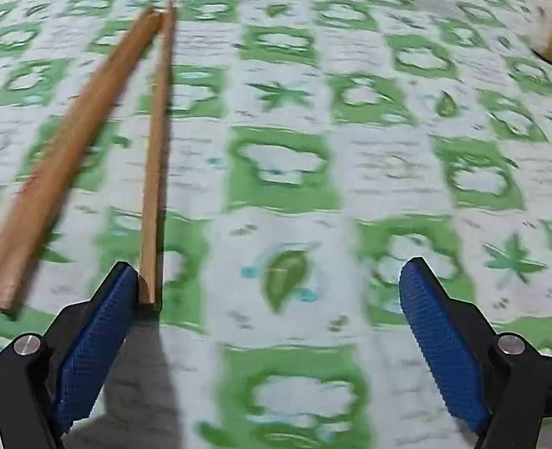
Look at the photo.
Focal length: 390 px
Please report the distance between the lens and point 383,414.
About 4.1 in

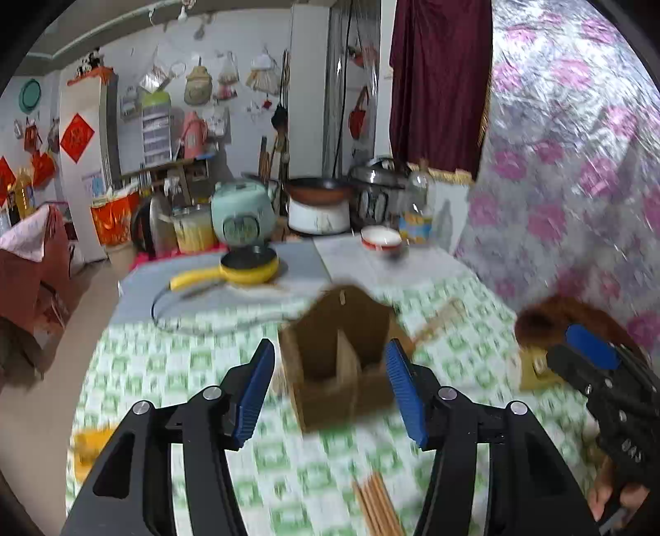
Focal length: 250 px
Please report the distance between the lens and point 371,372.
About 10.5 in

